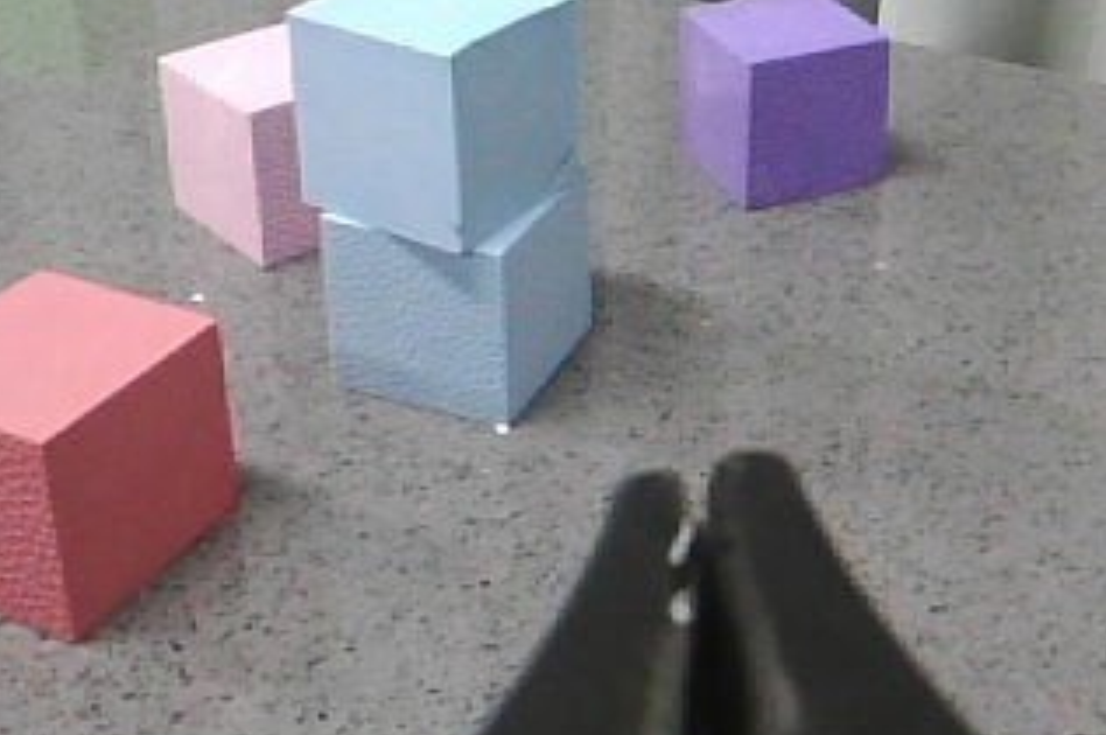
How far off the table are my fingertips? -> I'd estimate 223 mm.
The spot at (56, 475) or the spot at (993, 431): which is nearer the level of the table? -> The spot at (993, 431) is lower.
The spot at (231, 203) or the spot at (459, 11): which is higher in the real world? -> The spot at (459, 11) is higher.
